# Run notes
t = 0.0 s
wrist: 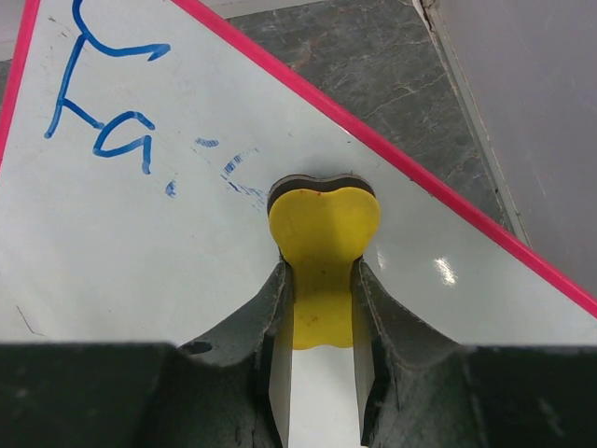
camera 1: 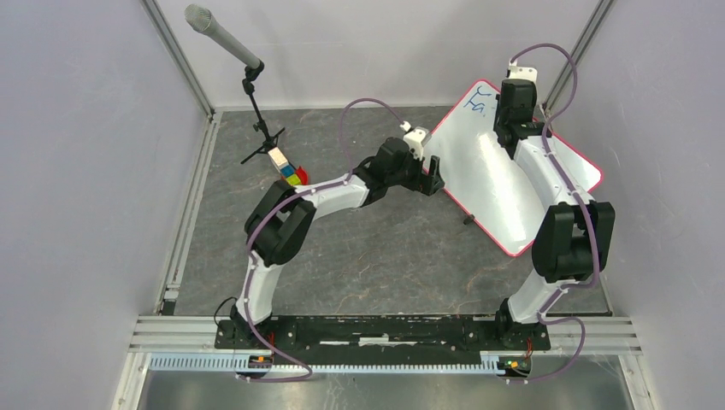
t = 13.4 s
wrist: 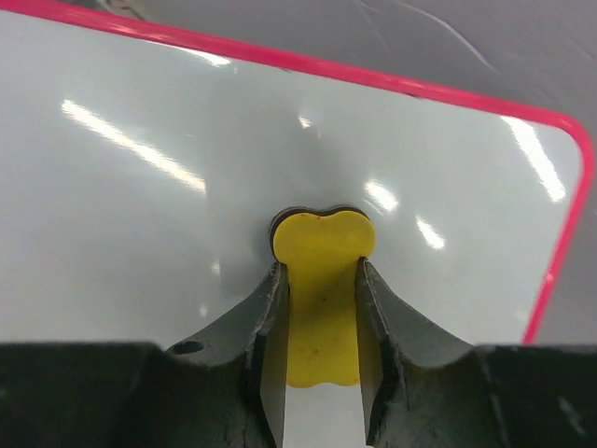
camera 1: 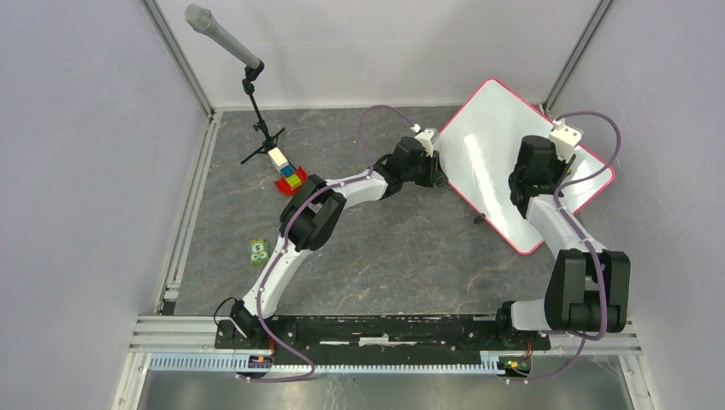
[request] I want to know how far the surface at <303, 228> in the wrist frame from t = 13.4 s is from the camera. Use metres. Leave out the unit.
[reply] 0.143
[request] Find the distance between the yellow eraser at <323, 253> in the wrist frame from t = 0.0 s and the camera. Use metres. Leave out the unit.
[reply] 0.138
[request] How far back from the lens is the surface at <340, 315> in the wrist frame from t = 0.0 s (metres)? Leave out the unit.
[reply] 0.144
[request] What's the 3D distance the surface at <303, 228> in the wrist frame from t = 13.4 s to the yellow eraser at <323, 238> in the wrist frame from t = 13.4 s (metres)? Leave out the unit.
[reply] 0.008
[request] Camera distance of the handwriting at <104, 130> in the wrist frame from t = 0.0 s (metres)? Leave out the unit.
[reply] 0.175
